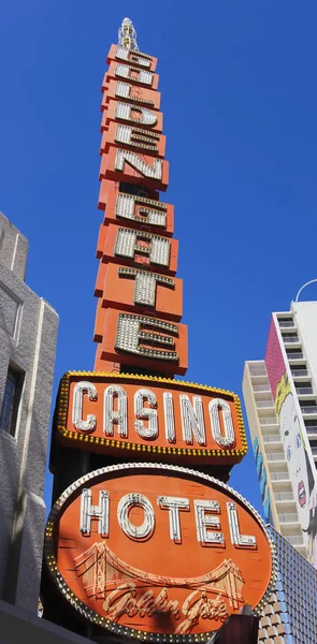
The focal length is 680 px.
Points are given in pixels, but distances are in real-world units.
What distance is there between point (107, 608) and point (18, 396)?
5.15 m

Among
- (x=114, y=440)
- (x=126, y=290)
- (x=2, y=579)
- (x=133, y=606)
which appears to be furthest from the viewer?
(x=126, y=290)

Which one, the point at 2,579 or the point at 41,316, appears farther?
the point at 41,316

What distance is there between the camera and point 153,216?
27.8m

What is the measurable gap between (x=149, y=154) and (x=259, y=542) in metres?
19.4

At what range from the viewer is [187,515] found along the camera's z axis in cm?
1731

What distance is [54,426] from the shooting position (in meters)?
18.1

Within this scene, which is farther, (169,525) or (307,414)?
(307,414)

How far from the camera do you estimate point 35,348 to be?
14672 millimetres

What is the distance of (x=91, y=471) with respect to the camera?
18016 millimetres

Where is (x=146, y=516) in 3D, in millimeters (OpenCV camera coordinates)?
(-296, 4884, 16922)

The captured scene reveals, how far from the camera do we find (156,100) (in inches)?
1378

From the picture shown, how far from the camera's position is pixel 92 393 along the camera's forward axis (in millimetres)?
18844

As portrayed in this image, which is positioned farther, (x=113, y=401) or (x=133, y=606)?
(x=113, y=401)

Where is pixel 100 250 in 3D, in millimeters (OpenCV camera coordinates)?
(-2210, -2721, 25734)

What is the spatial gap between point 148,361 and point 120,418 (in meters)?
4.18

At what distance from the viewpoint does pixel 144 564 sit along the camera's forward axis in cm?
1591

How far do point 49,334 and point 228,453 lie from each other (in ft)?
22.1

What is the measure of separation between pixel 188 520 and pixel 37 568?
5812mm

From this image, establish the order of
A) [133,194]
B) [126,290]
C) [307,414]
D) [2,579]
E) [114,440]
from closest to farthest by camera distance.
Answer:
[2,579] → [114,440] → [126,290] → [133,194] → [307,414]

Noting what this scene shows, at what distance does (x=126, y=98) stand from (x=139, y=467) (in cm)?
2221

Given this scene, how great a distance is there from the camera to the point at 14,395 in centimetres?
1374

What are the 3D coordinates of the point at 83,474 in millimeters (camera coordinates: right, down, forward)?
(-2021, 4114, 18156)
